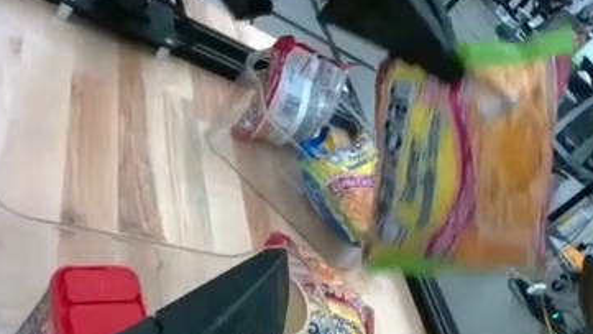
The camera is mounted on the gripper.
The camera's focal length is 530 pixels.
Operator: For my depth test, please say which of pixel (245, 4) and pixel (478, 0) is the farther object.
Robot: pixel (478, 0)
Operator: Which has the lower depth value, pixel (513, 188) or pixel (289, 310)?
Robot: pixel (513, 188)
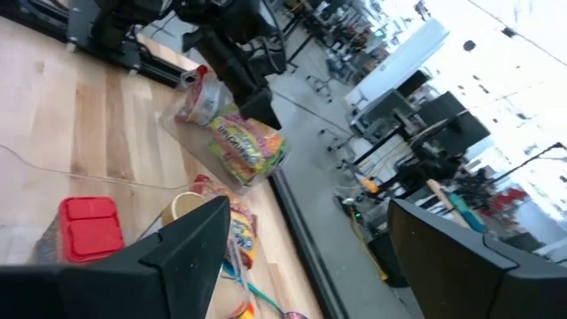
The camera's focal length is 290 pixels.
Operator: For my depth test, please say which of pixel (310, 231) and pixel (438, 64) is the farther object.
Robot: pixel (438, 64)
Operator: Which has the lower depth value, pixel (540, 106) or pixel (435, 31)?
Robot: pixel (540, 106)
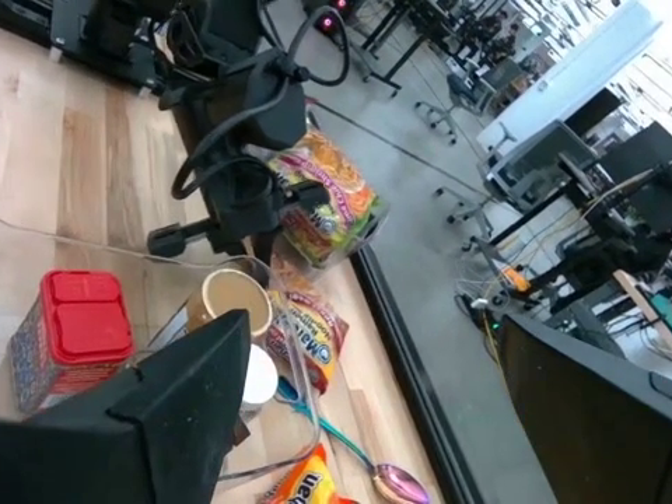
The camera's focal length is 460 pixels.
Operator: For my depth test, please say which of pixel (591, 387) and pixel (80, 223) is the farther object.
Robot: pixel (80, 223)
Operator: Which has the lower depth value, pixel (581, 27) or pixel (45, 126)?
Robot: pixel (45, 126)
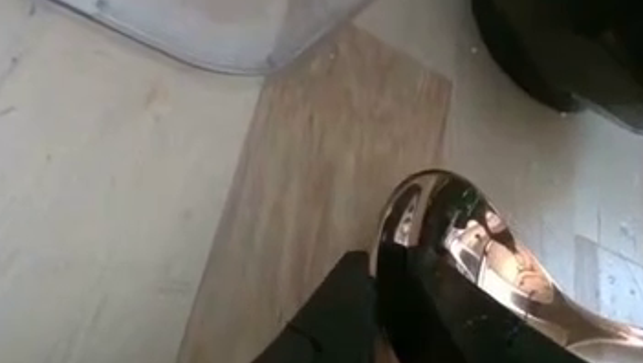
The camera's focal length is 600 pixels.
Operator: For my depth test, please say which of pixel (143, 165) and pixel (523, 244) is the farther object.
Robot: pixel (523, 244)
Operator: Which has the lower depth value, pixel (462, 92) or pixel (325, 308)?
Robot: pixel (325, 308)
